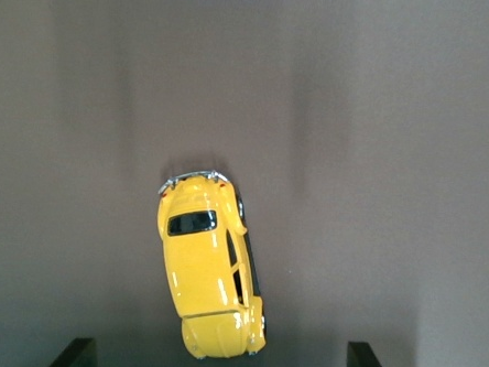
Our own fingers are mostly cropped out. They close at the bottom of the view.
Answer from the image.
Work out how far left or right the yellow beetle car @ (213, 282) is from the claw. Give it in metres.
0.010 m left.
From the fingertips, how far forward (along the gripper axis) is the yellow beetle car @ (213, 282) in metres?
0.058 m.
